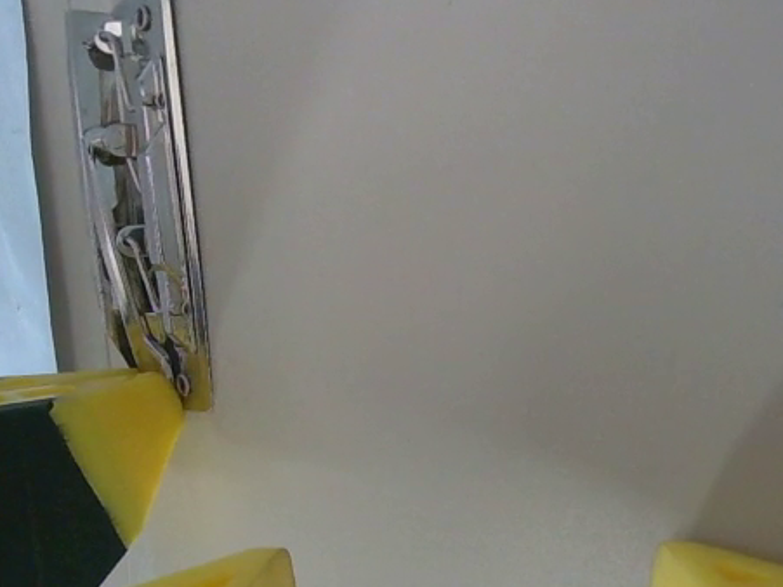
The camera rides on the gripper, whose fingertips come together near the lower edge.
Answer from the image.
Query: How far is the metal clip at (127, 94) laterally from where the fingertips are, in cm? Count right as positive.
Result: -8.4
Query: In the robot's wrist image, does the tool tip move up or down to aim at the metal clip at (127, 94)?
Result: up
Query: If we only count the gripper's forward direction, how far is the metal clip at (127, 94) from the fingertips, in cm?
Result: 10.3
